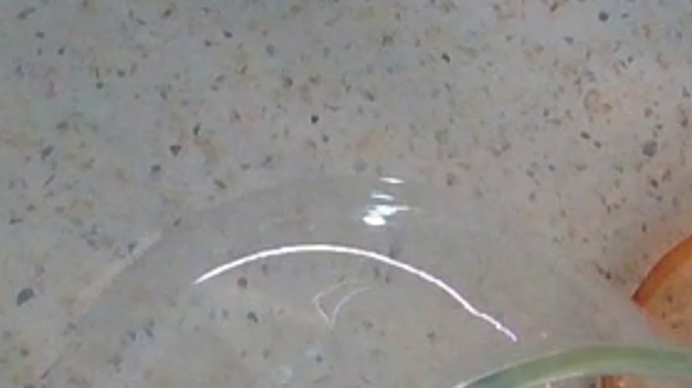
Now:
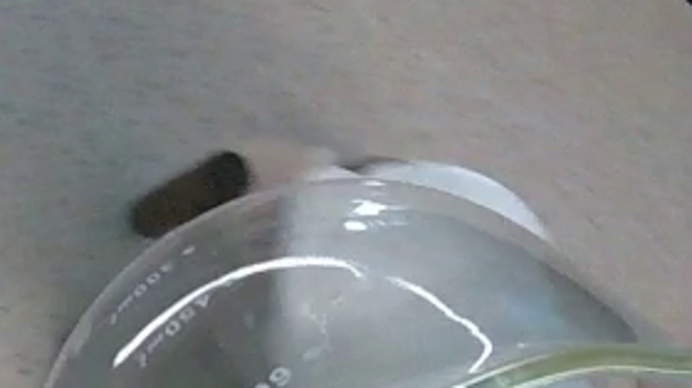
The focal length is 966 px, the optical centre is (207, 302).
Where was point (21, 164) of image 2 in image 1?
out of view
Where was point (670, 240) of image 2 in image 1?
out of view
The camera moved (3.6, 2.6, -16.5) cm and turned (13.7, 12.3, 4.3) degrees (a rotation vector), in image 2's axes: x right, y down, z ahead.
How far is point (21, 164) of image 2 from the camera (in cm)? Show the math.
Same point in image 1: out of view, so can't triangulate
Depth ≈ 40.9 cm
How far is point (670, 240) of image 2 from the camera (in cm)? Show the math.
Same point in image 1: out of view, so can't triangulate
Depth ≈ 62.7 cm
